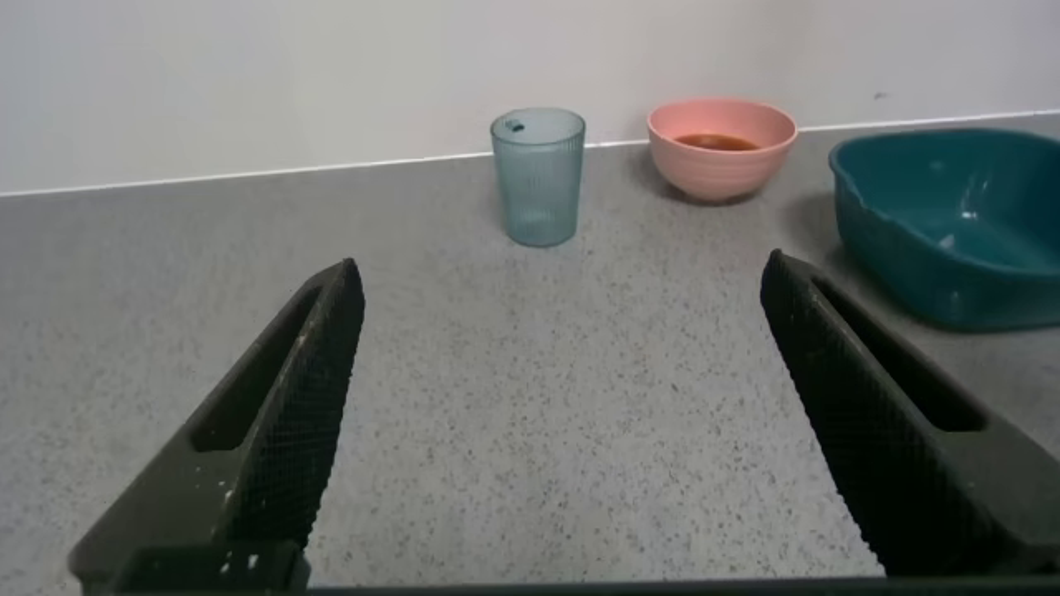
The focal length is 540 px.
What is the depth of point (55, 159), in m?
0.661
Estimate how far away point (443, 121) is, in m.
0.661
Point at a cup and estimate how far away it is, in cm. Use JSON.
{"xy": [539, 176], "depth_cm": 46.1}
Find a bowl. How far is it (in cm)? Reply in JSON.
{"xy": [722, 161], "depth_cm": 49.7}
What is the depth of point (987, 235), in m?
0.480
